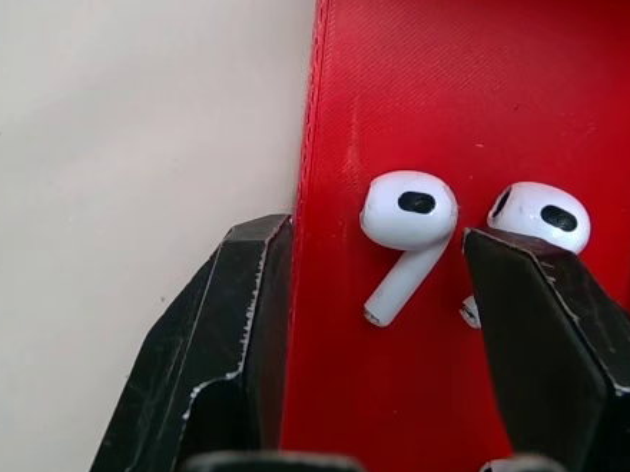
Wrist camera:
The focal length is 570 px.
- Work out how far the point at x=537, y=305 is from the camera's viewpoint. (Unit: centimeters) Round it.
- I'd say 8 cm.
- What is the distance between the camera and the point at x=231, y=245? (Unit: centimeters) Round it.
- It's roughly 9 cm from the lens.
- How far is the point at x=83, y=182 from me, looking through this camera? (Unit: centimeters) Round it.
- Looks like 12 cm.
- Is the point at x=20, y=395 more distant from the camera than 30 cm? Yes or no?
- No
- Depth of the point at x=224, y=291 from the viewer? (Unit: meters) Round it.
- About 0.07 m from the camera.
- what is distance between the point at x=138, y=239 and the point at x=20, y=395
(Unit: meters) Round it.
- I'd say 0.04 m.
